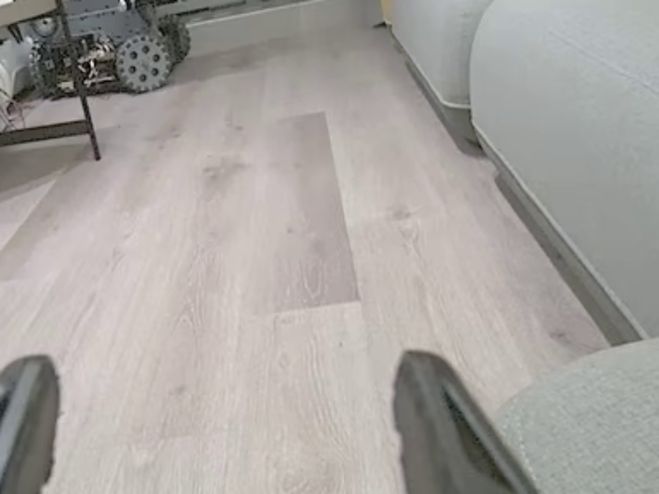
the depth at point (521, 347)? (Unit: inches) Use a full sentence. Point (521, 347) sits 43.3 inches from the camera.
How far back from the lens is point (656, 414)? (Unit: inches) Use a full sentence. The camera sees point (656, 414) at a depth of 14.5 inches.
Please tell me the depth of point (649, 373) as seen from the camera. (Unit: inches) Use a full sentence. Relative to the camera, point (649, 373) sits at a depth of 15.8 inches.
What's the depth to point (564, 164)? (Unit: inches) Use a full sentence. Point (564, 164) lies at roughly 43.0 inches from the camera.
